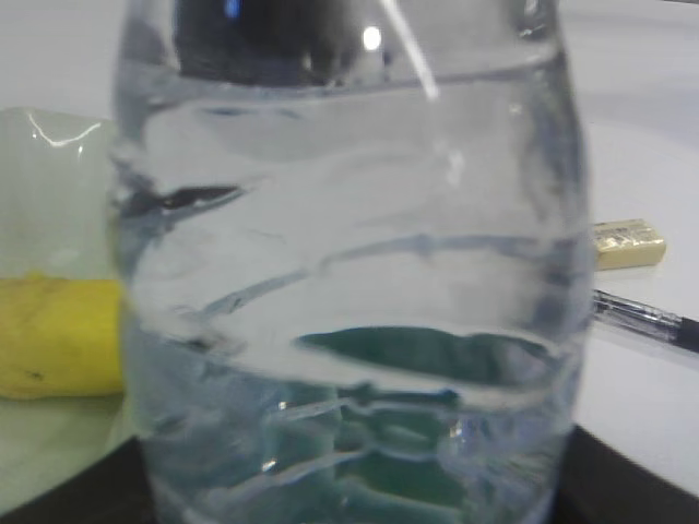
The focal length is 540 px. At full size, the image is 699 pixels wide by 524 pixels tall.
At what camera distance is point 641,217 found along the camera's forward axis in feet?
0.91

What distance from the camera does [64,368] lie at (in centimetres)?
16.1

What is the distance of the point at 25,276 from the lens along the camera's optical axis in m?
0.18

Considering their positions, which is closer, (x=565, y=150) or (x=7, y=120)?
(x=7, y=120)

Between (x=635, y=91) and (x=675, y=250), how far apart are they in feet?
0.69

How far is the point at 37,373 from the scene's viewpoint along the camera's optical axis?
0.16 metres

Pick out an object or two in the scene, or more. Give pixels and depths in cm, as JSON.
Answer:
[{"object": "eraser", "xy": [628, 243], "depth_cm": 24.0}, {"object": "banana", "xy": [55, 334], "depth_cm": 15.9}, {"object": "pen", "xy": [643, 321], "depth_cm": 21.2}]

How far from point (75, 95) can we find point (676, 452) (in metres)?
0.43

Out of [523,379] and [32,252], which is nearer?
[523,379]

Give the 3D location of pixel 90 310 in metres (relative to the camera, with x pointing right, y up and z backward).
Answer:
(-0.078, -0.020, -0.163)

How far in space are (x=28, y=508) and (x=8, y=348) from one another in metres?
0.12

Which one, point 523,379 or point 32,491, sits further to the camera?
point 523,379

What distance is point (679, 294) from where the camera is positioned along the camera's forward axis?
0.23 meters

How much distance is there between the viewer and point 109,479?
0.07 metres

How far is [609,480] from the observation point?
7.0cm

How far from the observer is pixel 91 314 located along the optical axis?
162mm

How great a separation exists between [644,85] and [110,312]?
425 millimetres

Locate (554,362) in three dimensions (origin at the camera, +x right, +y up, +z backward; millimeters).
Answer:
(77, -45, -203)
